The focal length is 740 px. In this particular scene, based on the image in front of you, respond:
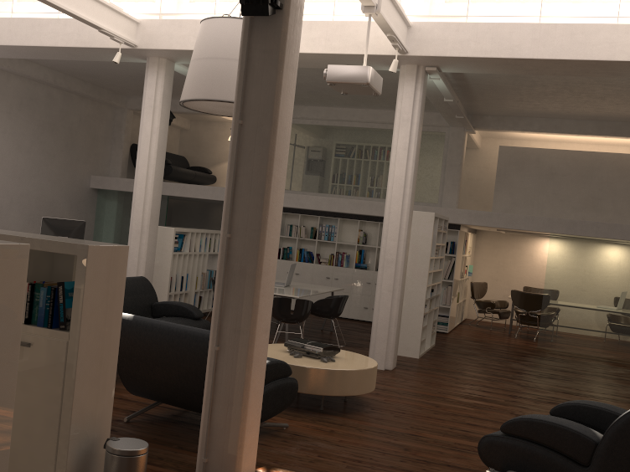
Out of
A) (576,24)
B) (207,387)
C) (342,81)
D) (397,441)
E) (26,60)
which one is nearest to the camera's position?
(207,387)

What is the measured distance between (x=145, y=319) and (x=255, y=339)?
166 centimetres

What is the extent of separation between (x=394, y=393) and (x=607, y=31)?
593 centimetres

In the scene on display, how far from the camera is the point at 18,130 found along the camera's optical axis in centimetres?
1736

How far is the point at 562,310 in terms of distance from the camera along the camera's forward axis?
17.0 meters

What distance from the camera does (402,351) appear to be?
13.8 meters

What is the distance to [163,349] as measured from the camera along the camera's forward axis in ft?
23.3

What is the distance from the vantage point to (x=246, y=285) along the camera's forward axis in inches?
242

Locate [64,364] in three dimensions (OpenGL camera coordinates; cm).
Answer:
(-179, -92, -525)

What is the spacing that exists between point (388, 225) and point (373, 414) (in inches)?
157

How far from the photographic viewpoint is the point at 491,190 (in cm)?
2186

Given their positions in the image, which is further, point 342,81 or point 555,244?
point 555,244

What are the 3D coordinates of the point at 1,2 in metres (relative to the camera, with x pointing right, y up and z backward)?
(-6.45, 4.80, -15.10)

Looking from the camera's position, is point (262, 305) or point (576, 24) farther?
point (576, 24)

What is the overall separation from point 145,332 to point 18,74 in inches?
476

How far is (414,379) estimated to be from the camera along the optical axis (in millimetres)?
11654

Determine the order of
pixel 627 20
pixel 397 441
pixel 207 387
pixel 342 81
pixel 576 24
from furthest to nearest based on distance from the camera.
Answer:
pixel 627 20, pixel 576 24, pixel 342 81, pixel 397 441, pixel 207 387

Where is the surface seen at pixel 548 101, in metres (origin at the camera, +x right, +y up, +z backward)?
(4.87, 2.81, -15.70)

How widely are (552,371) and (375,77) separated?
24.6ft

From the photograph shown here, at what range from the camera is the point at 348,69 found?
9080 millimetres

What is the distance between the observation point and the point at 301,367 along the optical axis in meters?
8.71

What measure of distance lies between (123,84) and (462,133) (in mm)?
8604
